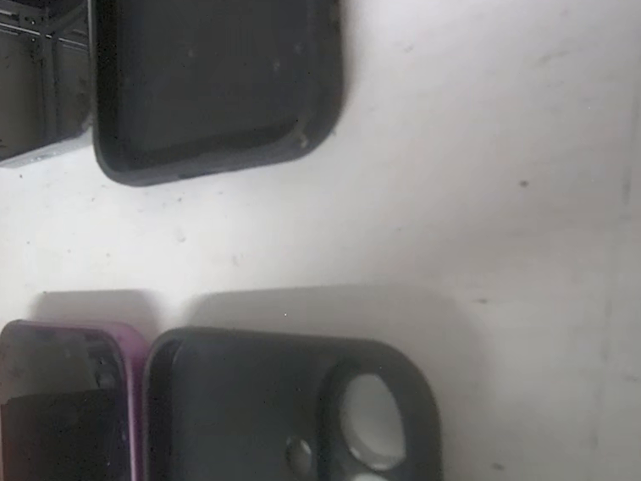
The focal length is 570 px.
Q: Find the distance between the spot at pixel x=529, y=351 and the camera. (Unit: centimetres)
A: 9.6 centimetres
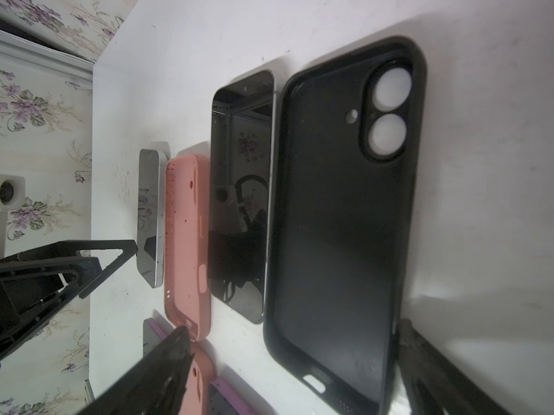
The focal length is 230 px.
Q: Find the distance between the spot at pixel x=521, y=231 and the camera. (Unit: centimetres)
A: 6.9 centimetres
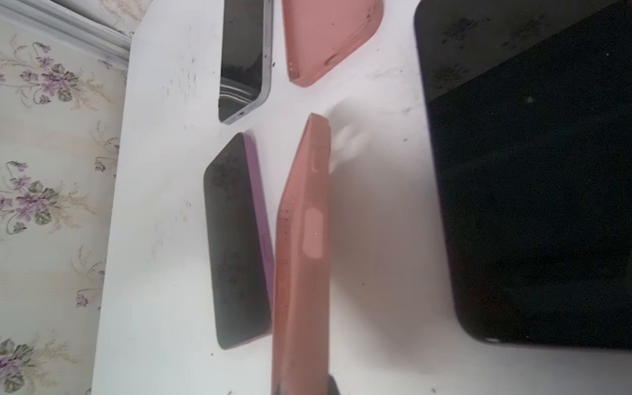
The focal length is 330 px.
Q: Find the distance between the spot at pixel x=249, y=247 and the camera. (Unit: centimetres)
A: 23.5 centimetres
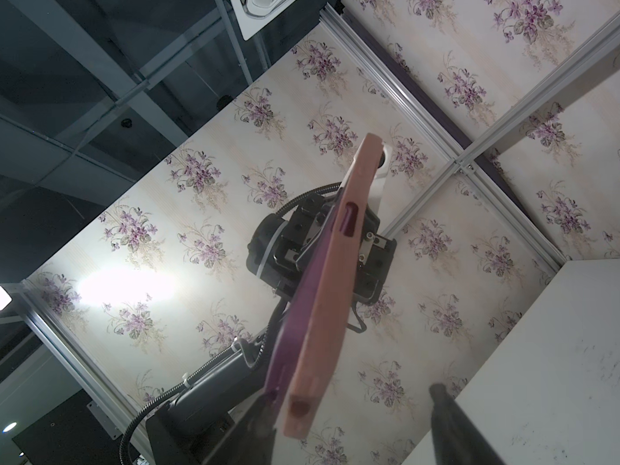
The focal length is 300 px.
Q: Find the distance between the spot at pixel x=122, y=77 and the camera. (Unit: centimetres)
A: 233.2 centimetres
